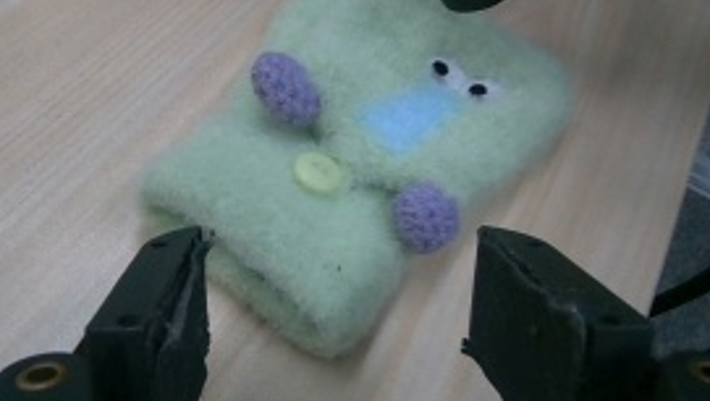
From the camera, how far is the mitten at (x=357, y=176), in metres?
roughly 0.131 m
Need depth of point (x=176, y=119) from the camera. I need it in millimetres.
roughly 148 mm
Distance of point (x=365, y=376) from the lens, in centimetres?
roughly 12.6 cm
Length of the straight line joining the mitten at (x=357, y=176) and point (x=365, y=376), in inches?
roughly 1.8 in
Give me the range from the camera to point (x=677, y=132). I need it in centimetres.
roughly 18.9 cm
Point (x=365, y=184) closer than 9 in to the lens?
yes
